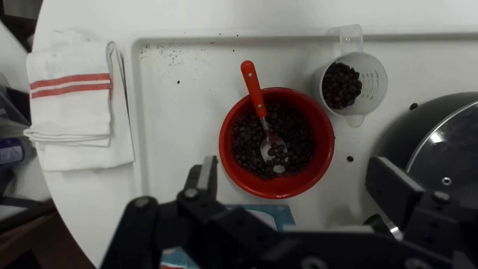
* **the folded towel at (74, 108) measured width (cm):** 14.4
* **length of the folded towel at (74, 108) (cm):** 20.9
* **the folded towel at (74, 108) vs the spoon at (255, 87) closest:** spoon
* **the red bowl at (276, 191) distance to camera (cm):** 40.4
